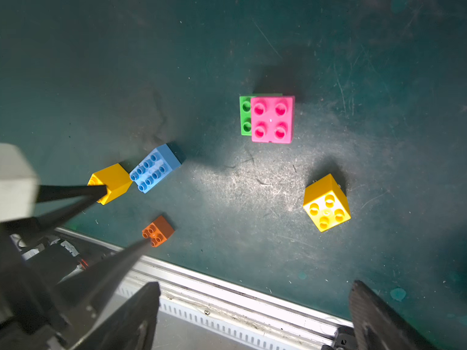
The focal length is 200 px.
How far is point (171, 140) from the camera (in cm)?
26.3
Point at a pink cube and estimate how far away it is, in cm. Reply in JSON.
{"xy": [271, 109], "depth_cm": 15.5}
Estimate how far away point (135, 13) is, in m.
0.22
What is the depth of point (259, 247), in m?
0.28
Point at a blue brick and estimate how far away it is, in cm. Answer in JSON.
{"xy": [160, 162], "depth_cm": 25.1}
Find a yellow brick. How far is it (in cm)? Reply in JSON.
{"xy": [326, 206], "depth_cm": 18.8}
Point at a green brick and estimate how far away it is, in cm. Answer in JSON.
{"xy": [245, 99], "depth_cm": 17.8}
